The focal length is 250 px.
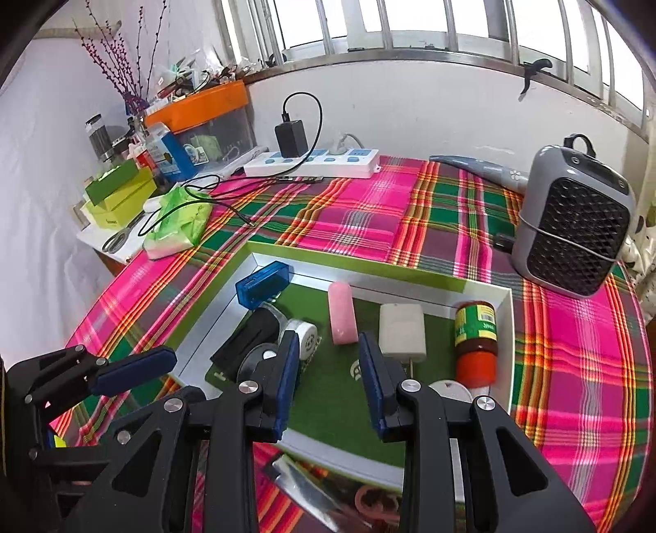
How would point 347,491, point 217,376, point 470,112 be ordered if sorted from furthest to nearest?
point 470,112, point 217,376, point 347,491

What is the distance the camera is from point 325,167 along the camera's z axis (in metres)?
0.381

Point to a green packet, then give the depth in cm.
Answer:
(176, 224), 30.2 cm

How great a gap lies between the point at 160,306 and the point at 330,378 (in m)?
0.217

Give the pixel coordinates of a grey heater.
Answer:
(572, 222)

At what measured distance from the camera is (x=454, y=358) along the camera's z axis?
158 millimetres

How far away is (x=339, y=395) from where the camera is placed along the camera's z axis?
0.158m

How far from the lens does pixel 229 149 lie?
56.4 centimetres

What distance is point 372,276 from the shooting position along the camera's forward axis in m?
0.201

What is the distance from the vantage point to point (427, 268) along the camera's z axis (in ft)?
0.741

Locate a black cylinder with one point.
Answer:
(246, 340)

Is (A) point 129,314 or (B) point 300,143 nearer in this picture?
(A) point 129,314

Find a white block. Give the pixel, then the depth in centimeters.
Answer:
(401, 332), 16.1 centimeters

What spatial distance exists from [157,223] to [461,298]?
1.257 ft

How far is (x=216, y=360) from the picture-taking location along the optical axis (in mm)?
167

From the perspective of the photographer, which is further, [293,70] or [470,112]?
[293,70]

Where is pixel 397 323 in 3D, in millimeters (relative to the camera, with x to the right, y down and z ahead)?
(49, 33, 166)

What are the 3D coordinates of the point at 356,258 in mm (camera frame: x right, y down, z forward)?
(23, -13, 196)

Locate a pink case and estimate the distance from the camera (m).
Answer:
(341,314), 0.177 m

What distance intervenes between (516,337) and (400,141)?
19.55 inches

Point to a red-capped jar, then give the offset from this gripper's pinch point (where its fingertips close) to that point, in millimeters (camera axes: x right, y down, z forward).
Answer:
(476, 338), offset (94, 4, 7)

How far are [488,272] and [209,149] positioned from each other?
2.058 ft

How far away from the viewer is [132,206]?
45.4 cm
